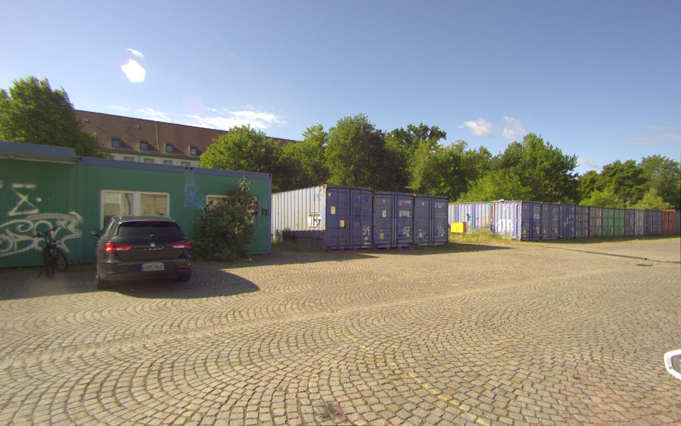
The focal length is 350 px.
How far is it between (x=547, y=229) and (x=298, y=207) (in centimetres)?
1853

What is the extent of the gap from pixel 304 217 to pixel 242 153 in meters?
17.8

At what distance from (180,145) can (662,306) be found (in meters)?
71.3

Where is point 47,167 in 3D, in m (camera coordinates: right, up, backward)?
(-8.14, 1.26, -9.61)

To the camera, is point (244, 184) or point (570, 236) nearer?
point (244, 184)

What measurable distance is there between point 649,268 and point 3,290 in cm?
1663

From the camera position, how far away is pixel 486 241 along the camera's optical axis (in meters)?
20.2

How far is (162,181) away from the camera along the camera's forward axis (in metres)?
11.3

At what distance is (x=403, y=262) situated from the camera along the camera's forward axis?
439 inches

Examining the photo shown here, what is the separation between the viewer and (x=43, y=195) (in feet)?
31.4

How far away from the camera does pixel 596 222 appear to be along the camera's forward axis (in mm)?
29322

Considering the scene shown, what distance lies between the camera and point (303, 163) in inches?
1499

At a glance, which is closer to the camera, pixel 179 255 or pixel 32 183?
pixel 179 255

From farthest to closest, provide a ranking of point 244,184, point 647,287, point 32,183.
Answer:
point 244,184, point 32,183, point 647,287

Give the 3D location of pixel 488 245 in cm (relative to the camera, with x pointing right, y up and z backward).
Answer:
(732, -146, -1752)

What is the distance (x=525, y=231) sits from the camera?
75.7 feet

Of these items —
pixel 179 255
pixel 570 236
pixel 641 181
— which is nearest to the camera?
pixel 179 255

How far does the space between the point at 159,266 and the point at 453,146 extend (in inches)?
1869

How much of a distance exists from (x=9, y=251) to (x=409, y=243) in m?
14.4

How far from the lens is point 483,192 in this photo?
33.8m

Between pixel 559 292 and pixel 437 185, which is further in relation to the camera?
pixel 437 185

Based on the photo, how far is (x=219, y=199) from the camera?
1143 centimetres

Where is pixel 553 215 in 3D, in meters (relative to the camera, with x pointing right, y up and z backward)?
(15.21, 0.00, -25.22)
